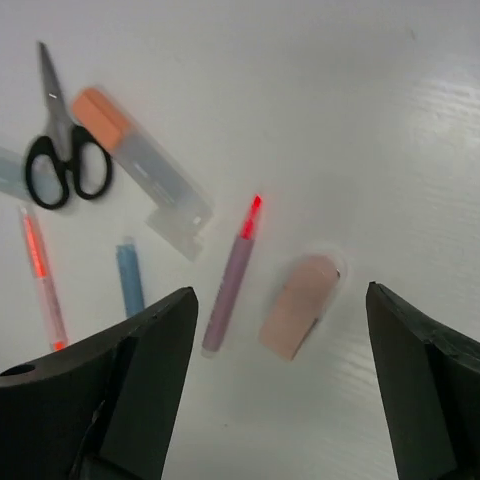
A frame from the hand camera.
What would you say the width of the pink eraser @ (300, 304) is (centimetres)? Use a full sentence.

The breadth of the pink eraser @ (300, 304) is about 2 centimetres.

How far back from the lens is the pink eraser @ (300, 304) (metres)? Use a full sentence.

The distance between the lens and the pink eraser @ (300, 304) is 0.20 metres.

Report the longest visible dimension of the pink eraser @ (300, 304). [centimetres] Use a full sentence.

The true length of the pink eraser @ (300, 304), not its pixel size, is 6 centimetres.

